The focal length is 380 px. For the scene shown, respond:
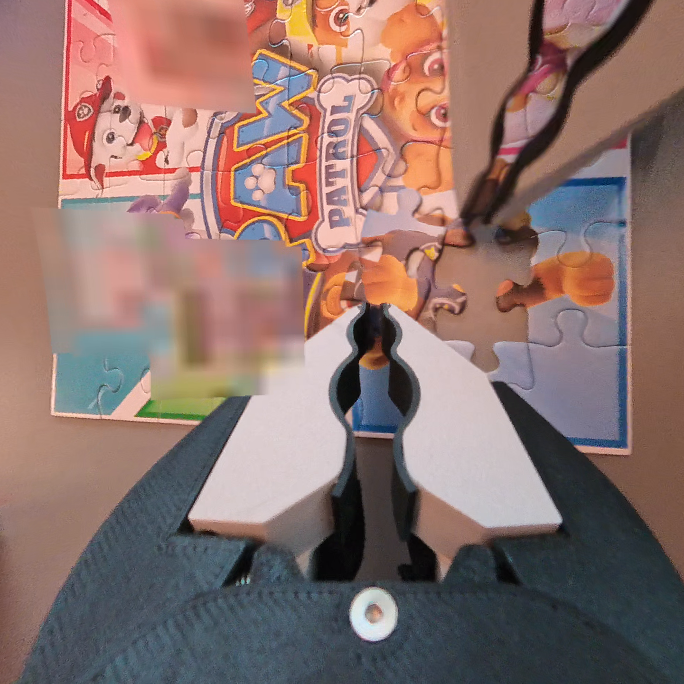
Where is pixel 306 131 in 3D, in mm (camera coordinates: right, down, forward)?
(-14, -92, 172)

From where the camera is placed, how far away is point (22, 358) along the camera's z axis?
22.3cm

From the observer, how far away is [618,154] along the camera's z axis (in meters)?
0.13

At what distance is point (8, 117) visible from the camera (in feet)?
0.77

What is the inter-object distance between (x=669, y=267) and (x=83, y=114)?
0.916ft

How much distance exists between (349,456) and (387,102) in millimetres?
149

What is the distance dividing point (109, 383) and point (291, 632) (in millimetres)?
189

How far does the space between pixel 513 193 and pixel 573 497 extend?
87 millimetres

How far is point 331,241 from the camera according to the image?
165 millimetres

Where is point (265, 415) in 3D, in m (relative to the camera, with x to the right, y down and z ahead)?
(-0.016, 0.016, 0.087)

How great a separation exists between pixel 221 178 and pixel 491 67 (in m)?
0.13

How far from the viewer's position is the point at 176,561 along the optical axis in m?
0.06

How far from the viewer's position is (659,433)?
4.74 inches

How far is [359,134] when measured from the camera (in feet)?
0.54

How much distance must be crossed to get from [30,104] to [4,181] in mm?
44

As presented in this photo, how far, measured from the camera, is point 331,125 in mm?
168

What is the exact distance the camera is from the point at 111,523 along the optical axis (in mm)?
67

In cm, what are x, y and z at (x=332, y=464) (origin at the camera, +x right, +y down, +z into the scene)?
(-0.1, 2.4, 7.4)
